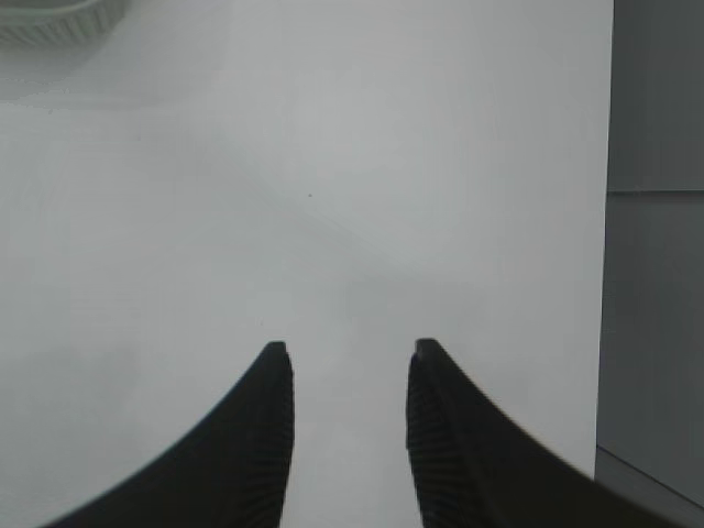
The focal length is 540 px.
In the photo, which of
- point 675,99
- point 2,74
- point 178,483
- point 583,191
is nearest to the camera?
point 178,483

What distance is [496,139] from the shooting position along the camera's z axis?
0.371 meters

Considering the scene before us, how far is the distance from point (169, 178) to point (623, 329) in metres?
0.570

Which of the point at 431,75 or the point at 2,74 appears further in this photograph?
the point at 431,75

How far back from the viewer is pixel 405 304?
0.359 metres

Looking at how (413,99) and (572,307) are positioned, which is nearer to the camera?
(413,99)

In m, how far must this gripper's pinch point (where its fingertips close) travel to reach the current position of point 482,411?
0.041

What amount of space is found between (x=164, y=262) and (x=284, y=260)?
0.069 metres

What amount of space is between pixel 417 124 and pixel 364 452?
0.716 ft

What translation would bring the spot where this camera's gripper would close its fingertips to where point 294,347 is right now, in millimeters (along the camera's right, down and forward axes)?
(-36, 39, 215)

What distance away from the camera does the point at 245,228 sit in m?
0.321

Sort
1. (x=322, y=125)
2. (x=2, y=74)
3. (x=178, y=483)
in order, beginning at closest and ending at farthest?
(x=178, y=483) → (x=2, y=74) → (x=322, y=125)

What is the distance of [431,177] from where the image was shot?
35.8 centimetres

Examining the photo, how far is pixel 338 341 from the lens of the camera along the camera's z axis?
0.346 metres

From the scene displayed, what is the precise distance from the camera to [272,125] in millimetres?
321

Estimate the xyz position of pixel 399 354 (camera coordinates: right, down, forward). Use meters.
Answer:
(0.030, 0.074, 0.361)

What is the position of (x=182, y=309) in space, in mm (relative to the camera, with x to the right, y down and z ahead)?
(-99, 38, 312)

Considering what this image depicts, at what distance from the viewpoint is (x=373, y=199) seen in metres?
0.346

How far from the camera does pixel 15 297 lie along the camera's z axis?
285mm

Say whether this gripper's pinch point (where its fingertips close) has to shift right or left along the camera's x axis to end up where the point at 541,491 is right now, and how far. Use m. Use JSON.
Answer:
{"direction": "right", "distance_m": 0.024}

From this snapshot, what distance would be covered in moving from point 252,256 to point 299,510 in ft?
0.545

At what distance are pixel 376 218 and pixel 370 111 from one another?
0.221ft

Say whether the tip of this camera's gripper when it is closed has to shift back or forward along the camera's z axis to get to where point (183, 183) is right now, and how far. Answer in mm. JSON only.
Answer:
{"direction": "forward", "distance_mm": 186}

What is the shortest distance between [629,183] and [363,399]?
1.451 ft

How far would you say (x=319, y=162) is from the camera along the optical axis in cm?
33.2

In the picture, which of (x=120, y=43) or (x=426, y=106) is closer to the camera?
(x=120, y=43)

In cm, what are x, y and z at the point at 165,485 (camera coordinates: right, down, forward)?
(-2.3, 3.0, 6.8)
